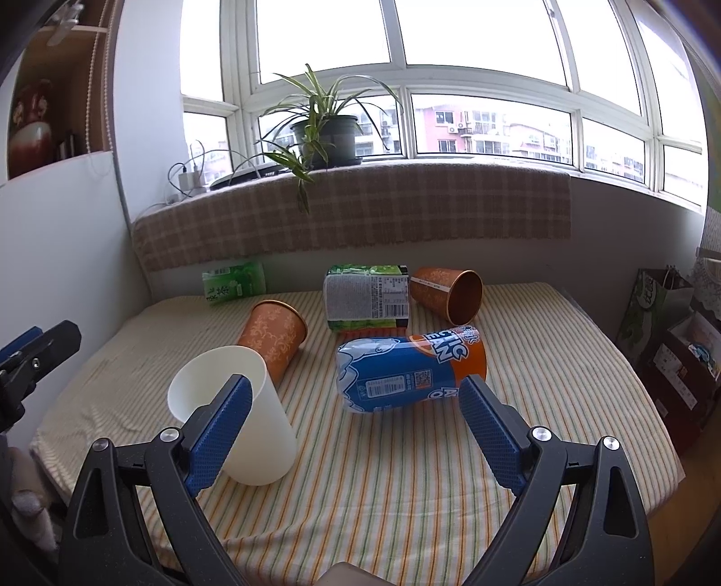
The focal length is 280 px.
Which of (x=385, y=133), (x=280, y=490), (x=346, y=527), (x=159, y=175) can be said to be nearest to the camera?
(x=346, y=527)

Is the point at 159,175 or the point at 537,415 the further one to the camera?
the point at 159,175

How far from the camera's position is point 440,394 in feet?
0.715

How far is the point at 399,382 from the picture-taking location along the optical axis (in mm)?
209

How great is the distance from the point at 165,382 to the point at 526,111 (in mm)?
1572

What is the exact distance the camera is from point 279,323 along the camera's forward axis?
283mm

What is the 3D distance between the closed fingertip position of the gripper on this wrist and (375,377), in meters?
0.083

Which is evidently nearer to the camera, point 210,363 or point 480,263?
point 210,363

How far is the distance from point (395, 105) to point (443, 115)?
0.218m

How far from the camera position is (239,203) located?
0.449 meters

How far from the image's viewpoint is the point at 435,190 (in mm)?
410

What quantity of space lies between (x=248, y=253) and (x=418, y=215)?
315 millimetres

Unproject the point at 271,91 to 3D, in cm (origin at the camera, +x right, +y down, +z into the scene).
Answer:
(-36.2, -90.7, 91.9)

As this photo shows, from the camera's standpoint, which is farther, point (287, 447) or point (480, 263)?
point (480, 263)

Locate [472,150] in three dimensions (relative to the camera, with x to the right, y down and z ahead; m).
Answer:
(0.533, -0.674, 1.045)

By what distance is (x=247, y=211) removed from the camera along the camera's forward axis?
45.5cm

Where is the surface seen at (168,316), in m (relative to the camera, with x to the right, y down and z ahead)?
(-0.356, 0.032, 0.444)

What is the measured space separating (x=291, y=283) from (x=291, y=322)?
231mm

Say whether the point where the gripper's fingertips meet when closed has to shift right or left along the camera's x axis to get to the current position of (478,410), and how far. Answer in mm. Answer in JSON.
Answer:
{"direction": "right", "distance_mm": 43}

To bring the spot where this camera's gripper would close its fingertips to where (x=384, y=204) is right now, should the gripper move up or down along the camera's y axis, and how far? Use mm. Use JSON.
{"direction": "up", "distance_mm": 191}

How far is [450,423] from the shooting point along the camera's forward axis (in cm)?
21.6

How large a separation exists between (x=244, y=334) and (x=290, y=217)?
258 millimetres

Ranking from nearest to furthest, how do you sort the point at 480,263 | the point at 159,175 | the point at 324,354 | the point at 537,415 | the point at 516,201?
the point at 537,415
the point at 324,354
the point at 516,201
the point at 480,263
the point at 159,175

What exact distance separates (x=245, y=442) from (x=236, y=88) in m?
1.347

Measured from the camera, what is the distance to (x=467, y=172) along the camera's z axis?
15.33 inches

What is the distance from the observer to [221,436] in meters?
0.078

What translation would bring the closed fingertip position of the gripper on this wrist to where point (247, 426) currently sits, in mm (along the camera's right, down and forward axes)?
(-65, 38, 14)
